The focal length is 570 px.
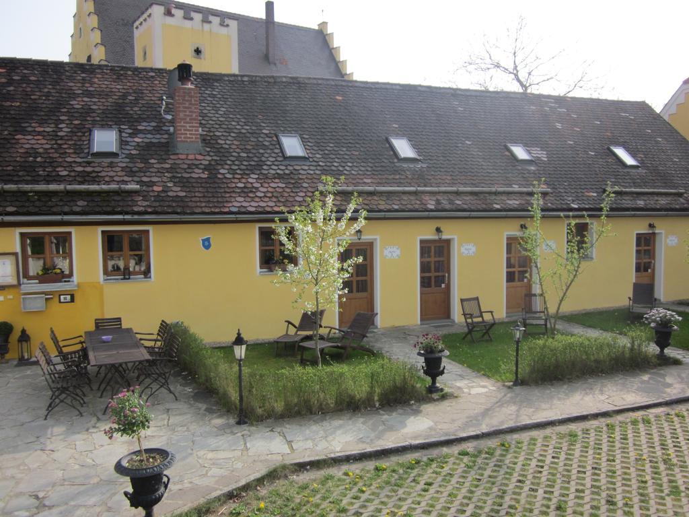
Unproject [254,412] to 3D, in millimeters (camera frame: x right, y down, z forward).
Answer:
(-1290, 2192, 8102)

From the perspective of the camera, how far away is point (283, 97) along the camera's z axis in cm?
1638

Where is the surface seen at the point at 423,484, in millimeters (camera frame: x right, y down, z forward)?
(886, 2531, 6371)

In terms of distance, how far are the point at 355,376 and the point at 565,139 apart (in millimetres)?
13178

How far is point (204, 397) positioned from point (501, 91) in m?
15.1

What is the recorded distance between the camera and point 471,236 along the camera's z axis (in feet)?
49.3

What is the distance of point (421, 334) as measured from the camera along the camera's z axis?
551 inches

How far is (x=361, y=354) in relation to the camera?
1191 cm

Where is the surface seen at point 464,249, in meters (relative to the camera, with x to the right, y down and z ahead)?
(3.17, -0.24, 14.99)

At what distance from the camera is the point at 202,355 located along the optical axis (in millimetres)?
9750

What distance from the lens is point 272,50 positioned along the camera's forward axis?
1170 inches

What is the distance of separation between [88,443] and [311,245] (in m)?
4.73

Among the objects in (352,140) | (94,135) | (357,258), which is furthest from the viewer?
(352,140)

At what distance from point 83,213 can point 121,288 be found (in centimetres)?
176

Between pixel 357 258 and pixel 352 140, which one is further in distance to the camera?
pixel 352 140

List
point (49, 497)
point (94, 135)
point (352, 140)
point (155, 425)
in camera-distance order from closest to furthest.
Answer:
point (49, 497), point (155, 425), point (94, 135), point (352, 140)

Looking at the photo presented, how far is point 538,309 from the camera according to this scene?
576 inches

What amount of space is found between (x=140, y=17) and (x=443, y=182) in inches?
704

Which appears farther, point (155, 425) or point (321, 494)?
point (155, 425)

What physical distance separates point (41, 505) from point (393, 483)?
12.1ft

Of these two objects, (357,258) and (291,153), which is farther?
(291,153)

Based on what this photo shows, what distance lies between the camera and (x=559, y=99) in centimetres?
2042

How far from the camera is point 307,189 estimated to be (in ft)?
44.7
